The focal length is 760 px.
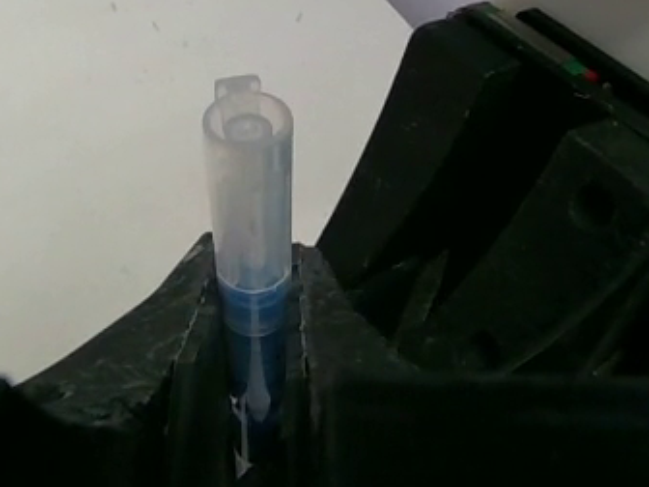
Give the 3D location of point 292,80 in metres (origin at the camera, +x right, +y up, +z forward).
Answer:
(-0.028, 0.143, 0.653)

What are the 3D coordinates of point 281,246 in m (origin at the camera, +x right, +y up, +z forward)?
(-0.007, 0.000, 0.116)

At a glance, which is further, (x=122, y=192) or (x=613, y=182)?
(x=122, y=192)

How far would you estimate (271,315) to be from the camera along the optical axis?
123 millimetres

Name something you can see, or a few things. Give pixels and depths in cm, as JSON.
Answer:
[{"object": "capped pen", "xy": [250, 188], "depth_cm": 10.5}]

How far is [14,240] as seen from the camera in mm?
470

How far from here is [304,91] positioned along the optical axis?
0.653 meters

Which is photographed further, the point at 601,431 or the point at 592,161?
the point at 592,161

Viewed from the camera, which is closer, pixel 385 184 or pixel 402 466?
pixel 402 466

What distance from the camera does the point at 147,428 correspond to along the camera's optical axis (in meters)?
0.066

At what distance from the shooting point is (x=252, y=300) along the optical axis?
0.393 feet

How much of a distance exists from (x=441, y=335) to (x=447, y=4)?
69.9 cm

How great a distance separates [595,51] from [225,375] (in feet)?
0.297

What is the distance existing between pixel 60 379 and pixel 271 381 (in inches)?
2.22

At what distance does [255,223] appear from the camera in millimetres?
110

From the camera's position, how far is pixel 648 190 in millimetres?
119

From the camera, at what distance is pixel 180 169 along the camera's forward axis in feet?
1.817

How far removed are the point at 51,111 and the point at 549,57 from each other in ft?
1.506
